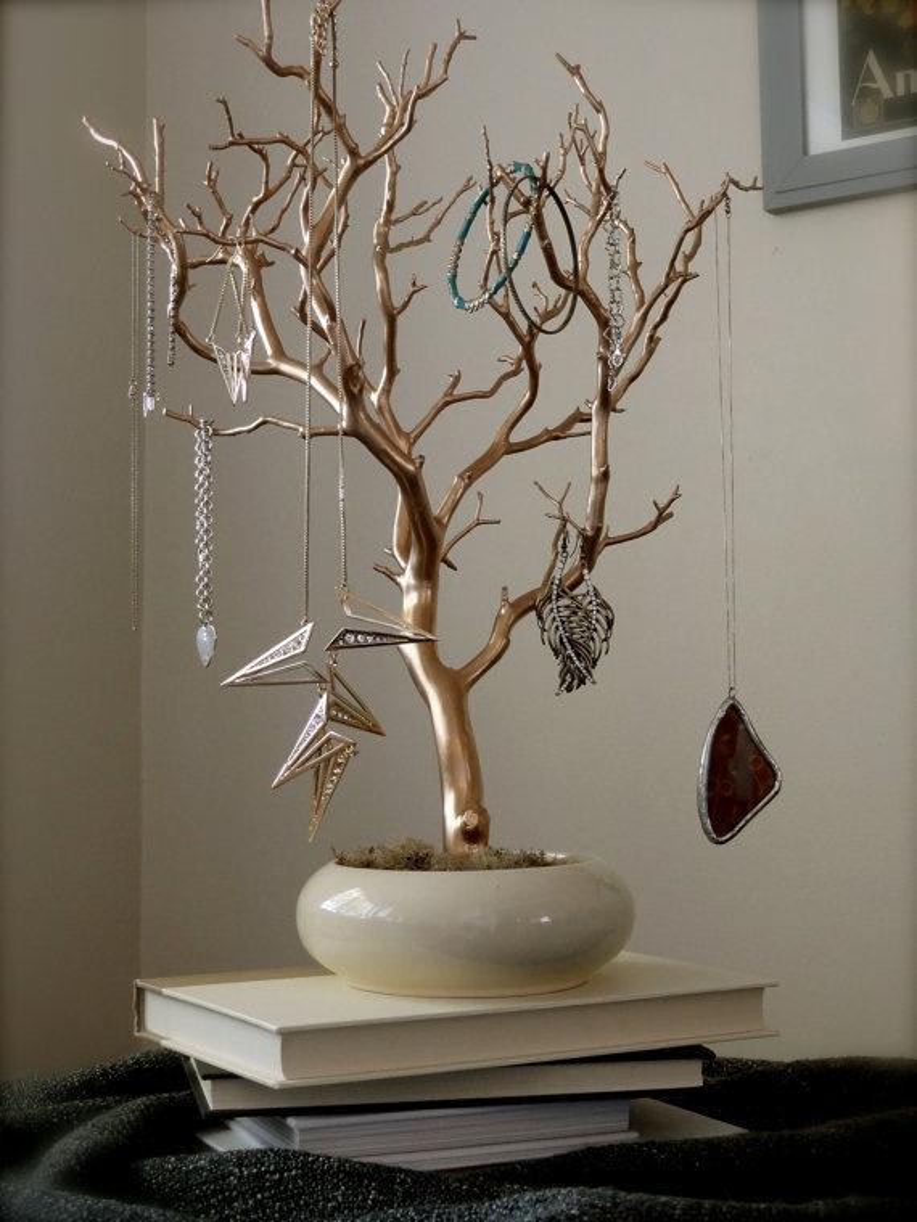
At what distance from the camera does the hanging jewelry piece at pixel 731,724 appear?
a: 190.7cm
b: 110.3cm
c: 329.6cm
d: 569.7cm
b
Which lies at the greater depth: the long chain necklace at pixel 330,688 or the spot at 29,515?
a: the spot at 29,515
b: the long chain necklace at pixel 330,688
a
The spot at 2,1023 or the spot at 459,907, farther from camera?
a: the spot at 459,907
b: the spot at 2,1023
b
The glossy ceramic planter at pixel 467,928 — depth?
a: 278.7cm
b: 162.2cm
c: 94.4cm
c
